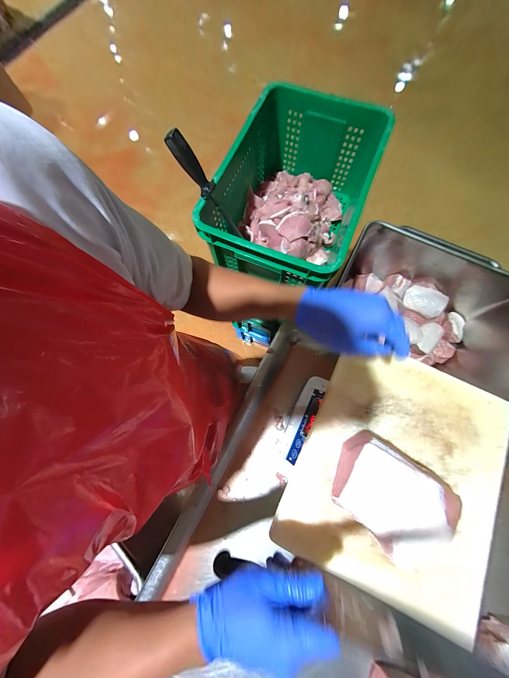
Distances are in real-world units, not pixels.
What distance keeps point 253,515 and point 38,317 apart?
0.581m

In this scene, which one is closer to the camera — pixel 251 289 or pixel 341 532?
pixel 251 289

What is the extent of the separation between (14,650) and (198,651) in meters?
0.164

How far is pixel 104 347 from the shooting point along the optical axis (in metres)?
0.153

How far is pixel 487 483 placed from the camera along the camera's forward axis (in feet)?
1.202

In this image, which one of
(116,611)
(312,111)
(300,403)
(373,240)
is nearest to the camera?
(116,611)

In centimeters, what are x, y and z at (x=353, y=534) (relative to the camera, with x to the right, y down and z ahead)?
(15.4, 30.5, 34.4)

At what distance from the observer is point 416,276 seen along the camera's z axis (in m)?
1.068

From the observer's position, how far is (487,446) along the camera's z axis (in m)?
0.379

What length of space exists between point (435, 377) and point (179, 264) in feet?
1.589

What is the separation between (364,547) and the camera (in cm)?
33.9

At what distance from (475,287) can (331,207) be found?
738 mm

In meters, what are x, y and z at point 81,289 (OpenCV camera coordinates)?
(-0.111, -0.032, 0.142)

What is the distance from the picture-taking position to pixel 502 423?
0.386 meters

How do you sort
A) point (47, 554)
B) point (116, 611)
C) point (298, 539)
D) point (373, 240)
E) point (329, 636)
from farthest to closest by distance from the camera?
point (373, 240), point (298, 539), point (116, 611), point (329, 636), point (47, 554)

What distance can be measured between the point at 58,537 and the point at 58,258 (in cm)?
18.7

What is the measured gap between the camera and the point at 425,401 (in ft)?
1.305

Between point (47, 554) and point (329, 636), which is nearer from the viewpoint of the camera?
point (47, 554)

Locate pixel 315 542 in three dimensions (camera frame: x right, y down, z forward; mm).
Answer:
(93, 312, 337)

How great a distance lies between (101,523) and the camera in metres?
0.184

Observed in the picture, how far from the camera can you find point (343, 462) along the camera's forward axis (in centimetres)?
35.0

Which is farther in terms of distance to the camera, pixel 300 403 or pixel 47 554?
pixel 300 403

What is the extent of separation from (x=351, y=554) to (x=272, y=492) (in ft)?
0.702
